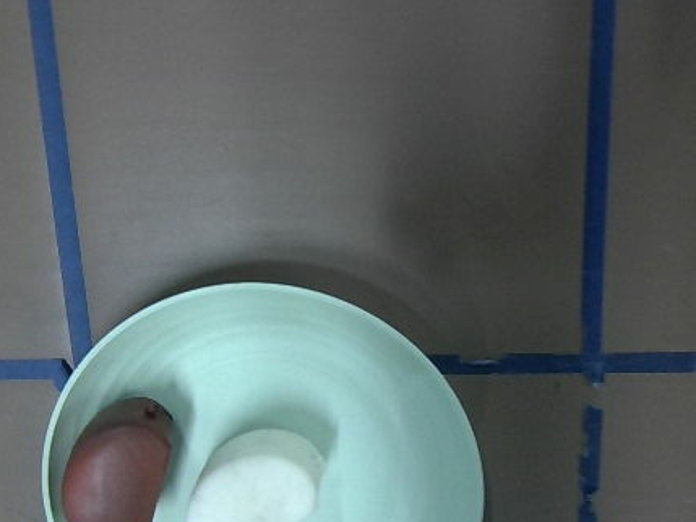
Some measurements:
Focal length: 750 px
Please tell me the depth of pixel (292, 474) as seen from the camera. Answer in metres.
0.329
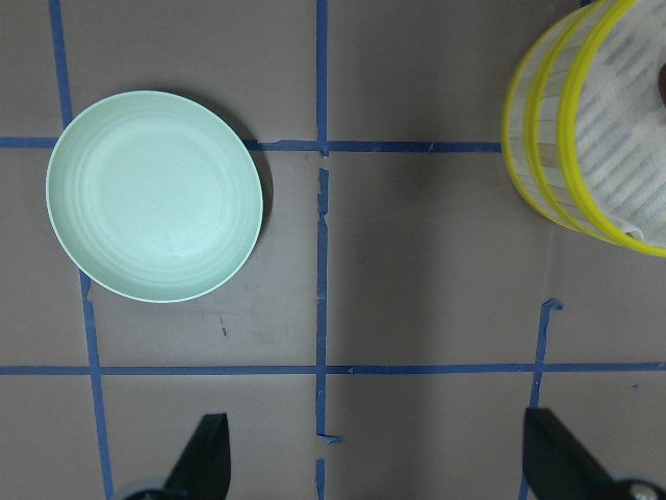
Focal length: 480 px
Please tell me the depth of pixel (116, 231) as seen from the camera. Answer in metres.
0.476
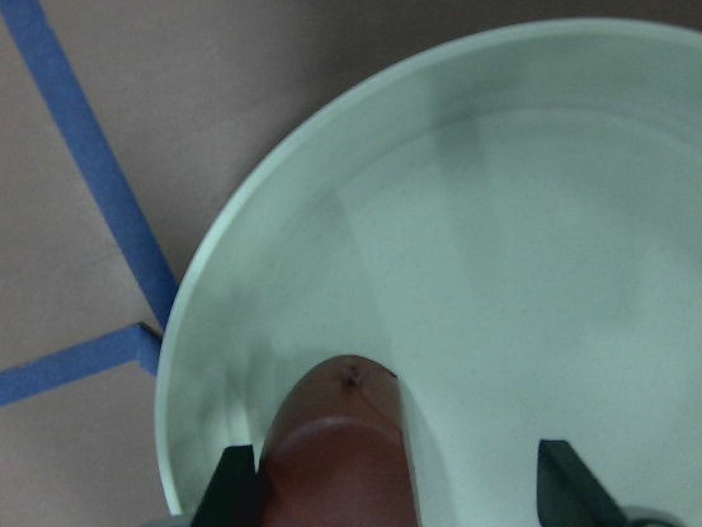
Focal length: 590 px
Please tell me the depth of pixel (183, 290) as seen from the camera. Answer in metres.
0.137
